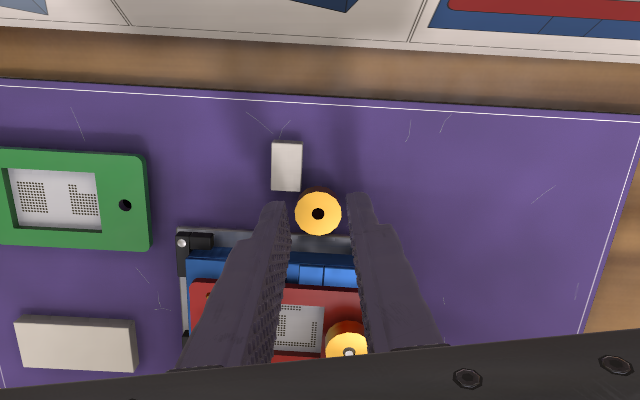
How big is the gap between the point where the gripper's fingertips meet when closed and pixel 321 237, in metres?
0.026

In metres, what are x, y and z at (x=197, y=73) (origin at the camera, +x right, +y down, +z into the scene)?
(-0.065, -0.067, 0.213)

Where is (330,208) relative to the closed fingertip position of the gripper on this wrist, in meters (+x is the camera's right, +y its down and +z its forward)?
(0.006, -0.005, 0.005)

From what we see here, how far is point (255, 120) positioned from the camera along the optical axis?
8.39 inches

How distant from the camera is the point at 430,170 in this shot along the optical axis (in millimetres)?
221

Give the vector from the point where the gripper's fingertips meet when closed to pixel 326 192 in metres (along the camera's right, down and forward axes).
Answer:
(0.004, -0.013, 0.003)

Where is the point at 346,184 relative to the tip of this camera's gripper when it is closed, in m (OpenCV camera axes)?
(0.016, -0.018, 0.016)

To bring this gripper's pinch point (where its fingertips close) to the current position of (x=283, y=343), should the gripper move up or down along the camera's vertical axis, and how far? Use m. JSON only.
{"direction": "down", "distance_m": 0.073}

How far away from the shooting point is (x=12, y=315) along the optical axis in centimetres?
25.4

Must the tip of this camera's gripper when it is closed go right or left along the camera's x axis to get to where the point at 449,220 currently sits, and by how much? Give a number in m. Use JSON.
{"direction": "right", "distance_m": 0.075}

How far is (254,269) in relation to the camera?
0.136 meters

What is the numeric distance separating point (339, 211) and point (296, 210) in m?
0.023

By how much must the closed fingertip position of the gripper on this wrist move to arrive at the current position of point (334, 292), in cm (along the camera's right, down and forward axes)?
(0.9, 4.0, 0.8)

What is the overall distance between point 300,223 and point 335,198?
2.3 cm

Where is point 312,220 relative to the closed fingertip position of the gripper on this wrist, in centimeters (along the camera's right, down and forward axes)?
(-0.3, 0.1, 0.7)

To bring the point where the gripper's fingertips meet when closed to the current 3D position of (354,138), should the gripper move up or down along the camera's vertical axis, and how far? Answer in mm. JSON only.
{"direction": "up", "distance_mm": 42}

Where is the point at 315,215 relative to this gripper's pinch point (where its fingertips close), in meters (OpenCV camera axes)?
(-0.002, -0.001, 0.012)

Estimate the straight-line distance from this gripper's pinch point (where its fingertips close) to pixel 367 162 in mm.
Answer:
42

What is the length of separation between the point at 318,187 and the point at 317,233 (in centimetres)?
2.5

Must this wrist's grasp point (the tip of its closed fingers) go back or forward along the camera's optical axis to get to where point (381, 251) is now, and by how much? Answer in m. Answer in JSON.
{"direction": "back", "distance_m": 0.071}
